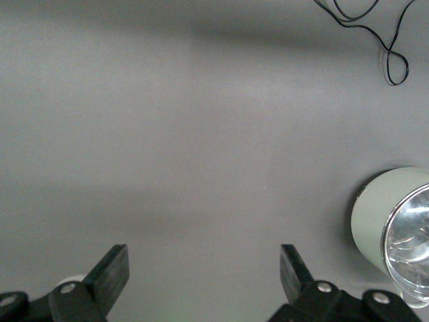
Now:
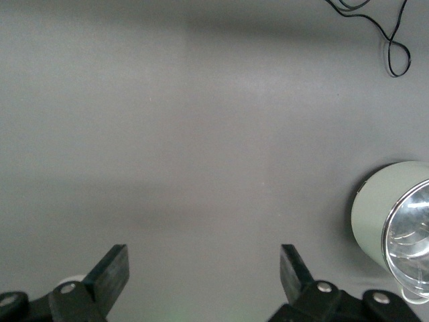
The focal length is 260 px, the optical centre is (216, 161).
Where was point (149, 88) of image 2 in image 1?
[155, 93]
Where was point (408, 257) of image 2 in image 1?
[407, 261]
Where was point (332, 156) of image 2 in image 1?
[333, 161]
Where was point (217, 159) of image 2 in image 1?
[220, 163]
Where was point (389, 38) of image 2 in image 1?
[388, 48]
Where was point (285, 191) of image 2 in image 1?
[286, 195]
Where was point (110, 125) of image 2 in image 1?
[116, 128]
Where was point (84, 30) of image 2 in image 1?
[94, 36]
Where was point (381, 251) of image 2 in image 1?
[381, 255]
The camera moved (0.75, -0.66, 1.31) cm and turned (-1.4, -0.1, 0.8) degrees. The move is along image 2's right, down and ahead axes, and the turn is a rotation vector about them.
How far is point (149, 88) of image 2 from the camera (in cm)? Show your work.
Match in image 1: (155, 93)
Lens distortion: small
Without the rotation = (155, 93) rotated by (1.4, 0.1, -0.8) degrees = (154, 87)
Disparity in x = 154 - 149 = 5 px, too small to triangulate
Depth: about 54.9 cm
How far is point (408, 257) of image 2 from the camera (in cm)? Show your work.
Match in image 1: (407, 261)
Lens distortion: small
Without the rotation = (407, 261) rotated by (1.4, 0.1, -0.8) degrees = (407, 251)
Disparity in y = 251 - 257 = -6 px, too small to triangulate
Depth: about 56.1 cm
